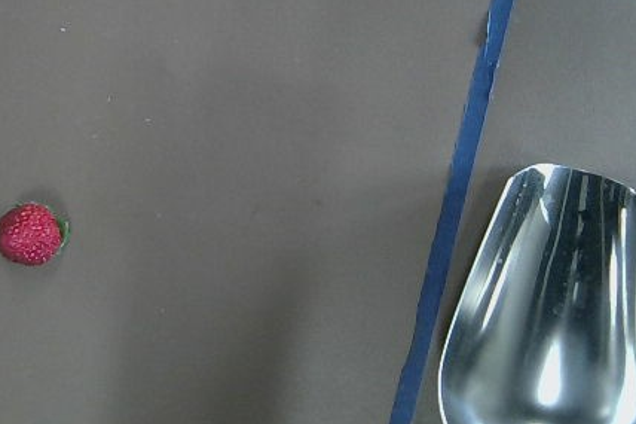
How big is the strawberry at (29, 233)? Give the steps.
Actual size ≈ 3.1 cm
Edges: (6, 258), (51, 212)
Size in pixels = √((51 - 6)² + (258 - 212)²) = 64 px
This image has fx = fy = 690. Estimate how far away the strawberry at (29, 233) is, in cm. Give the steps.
Depth = focal length · actual size / size in pixels = 690 · 3.1 / 64 = 33.4 cm
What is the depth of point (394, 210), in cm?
33.7
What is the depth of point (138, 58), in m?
0.359
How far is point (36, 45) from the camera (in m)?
0.367
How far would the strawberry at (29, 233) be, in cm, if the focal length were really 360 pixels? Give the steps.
Depth = focal length · actual size / size in pixels = 360 · 3.1 / 64 = 17.4 cm
